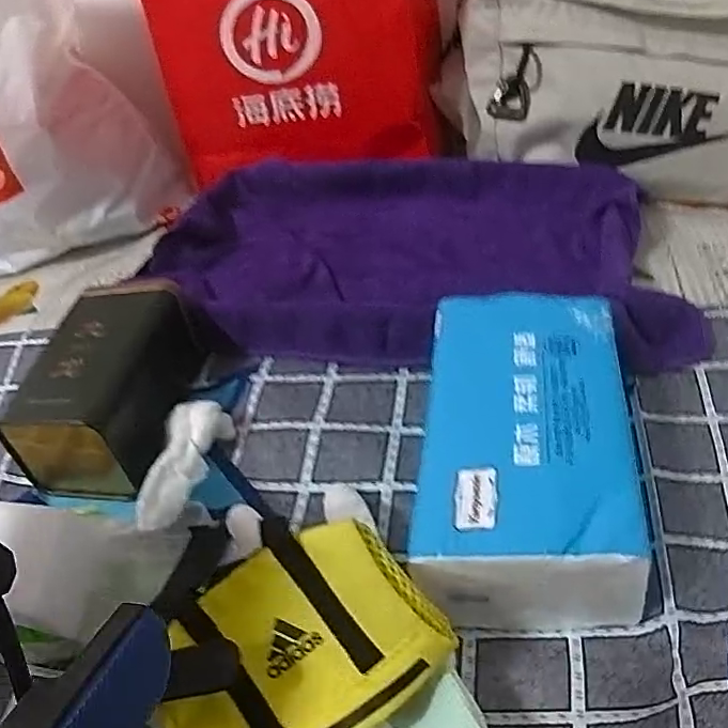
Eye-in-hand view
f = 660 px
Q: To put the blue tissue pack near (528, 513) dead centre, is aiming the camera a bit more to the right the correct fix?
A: Yes
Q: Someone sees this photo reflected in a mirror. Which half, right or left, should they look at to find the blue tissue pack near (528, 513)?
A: Left
